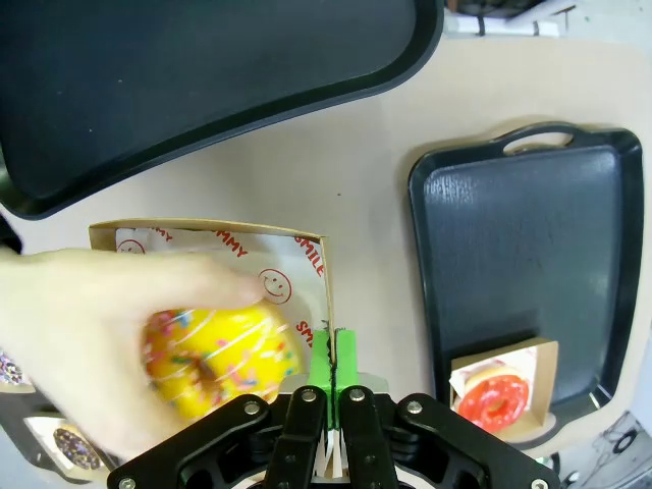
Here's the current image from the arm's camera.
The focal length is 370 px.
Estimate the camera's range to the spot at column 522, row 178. 0.330 metres
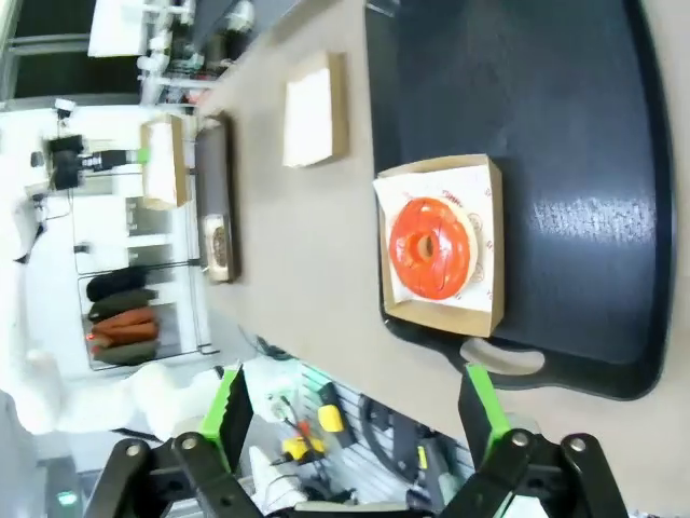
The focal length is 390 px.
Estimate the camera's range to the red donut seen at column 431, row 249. 0.346 metres
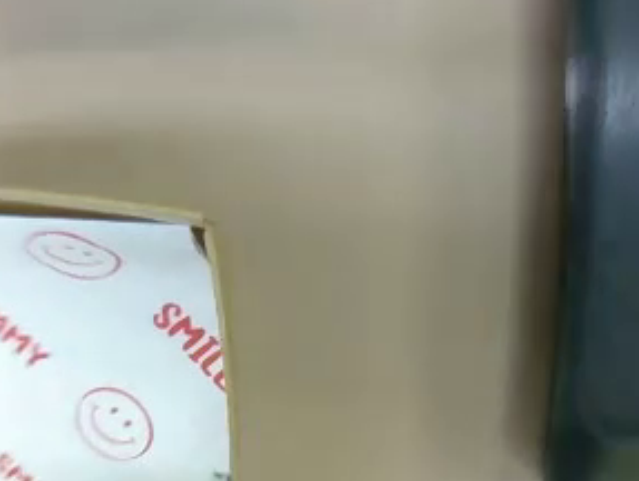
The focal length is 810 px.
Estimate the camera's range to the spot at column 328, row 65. 0.264 metres
